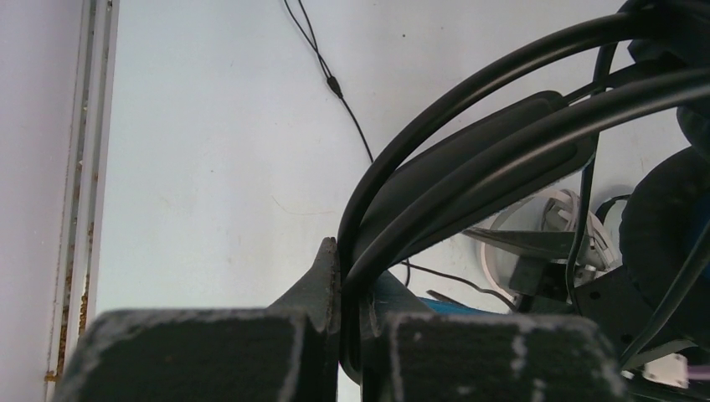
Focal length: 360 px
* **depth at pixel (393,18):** 589 mm
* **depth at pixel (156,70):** 524 mm
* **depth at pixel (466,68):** 597 mm
